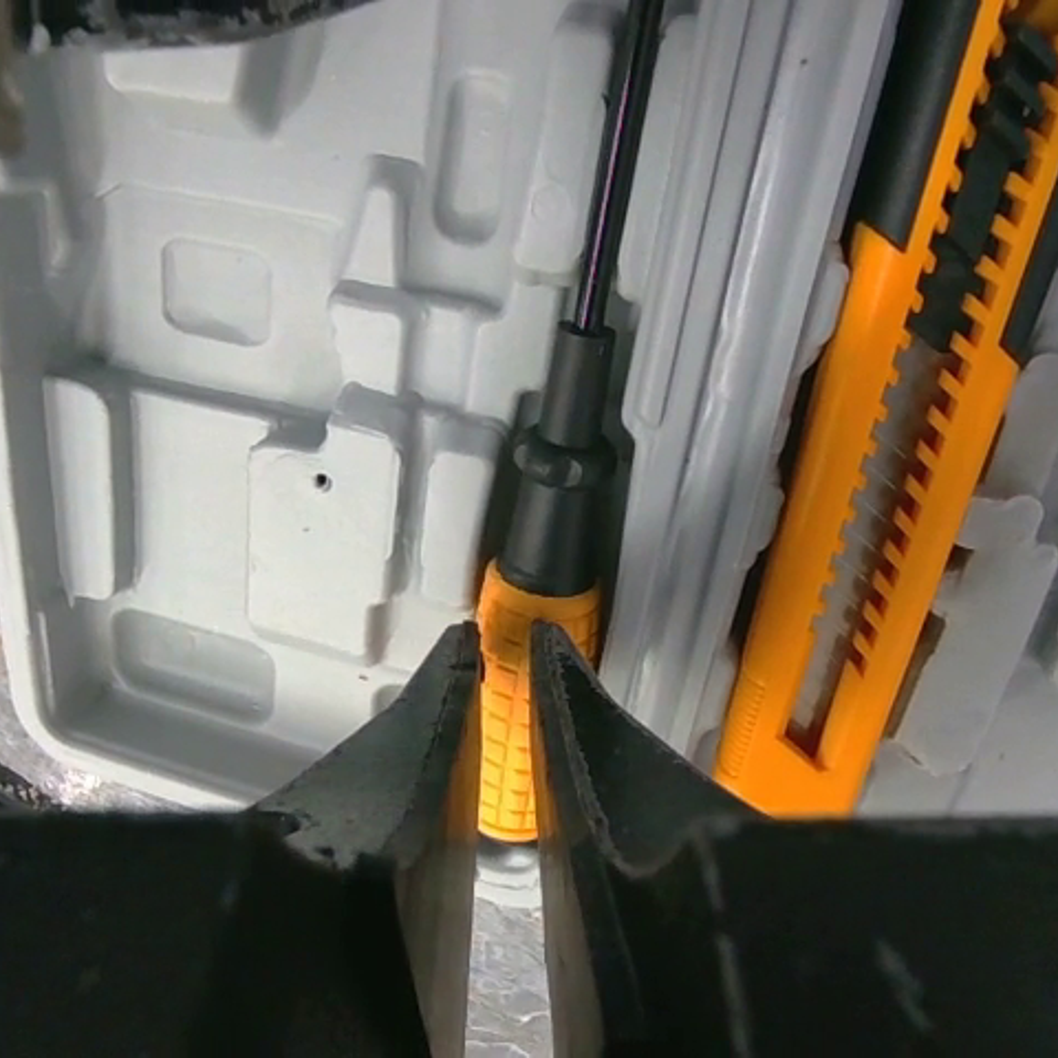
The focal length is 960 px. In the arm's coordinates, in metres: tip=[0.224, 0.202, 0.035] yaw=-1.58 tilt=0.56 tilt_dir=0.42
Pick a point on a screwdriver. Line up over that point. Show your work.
Screwdriver: at (541, 574)
Spot straight below the gripper: (530, 598)
Gap right in the picture ≈ 0.004 m
Gap up in the picture ≈ 0.010 m
Picture right, in the arm's axes = (cos(yaw), sin(yaw)) = (cos(-1.58), sin(-1.58)) = (-0.009, -1.000)
Picture up, in the arm's axes = (-sin(yaw), cos(yaw)) = (1.000, -0.009)
Move = gap right · picture right + gap up · picture up = 0.004 · (-0.009, -1.000) + 0.010 · (1.000, -0.009) = (0.010, -0.004) m
Target = tip + move = (0.224, 0.202) + (0.010, -0.004) = (0.234, 0.198) m
Length of the move = √(0.010² + (-0.004)²) = 0.011 m
Lined up to begin with (within 0.02 m)? 0.011 < 0.02, so yes
